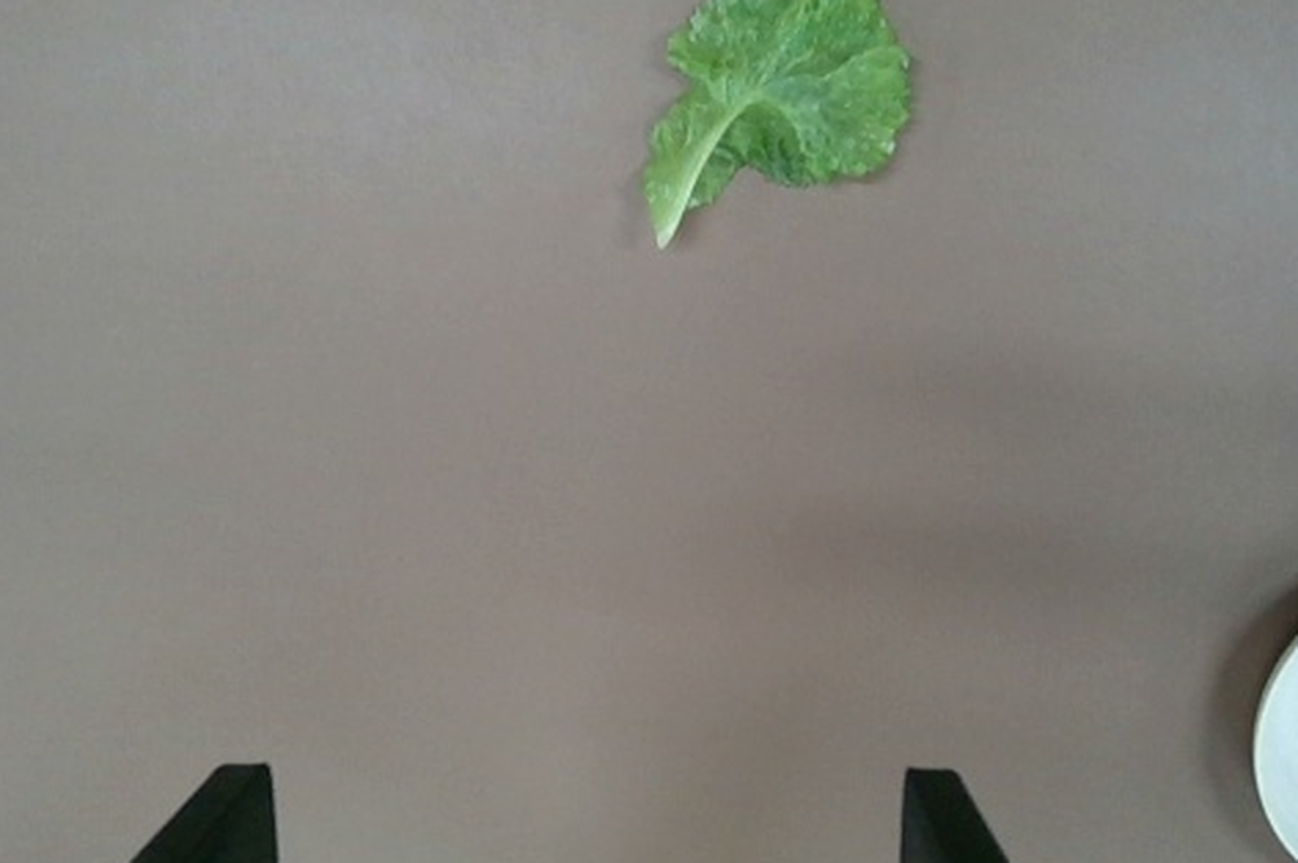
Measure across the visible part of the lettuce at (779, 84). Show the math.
Physical size: about 13.7 cm
Edge pixels: (653, 129), (897, 43)
Size in pixels = sqrt((897 - 653)^2 + (129 - 43)^2) = 259 px
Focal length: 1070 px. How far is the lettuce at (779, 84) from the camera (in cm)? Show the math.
Distance = focal length * physical size / size in pixels = 1070 * 13.7 / 259 = 56.6 cm
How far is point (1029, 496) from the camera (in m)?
0.621
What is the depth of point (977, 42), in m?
0.573
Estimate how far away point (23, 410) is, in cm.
64.1
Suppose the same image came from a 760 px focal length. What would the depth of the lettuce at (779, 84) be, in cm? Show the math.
Distance = focal length * physical size / size in pixels = 760 * 13.7 / 259 = 40.2 cm
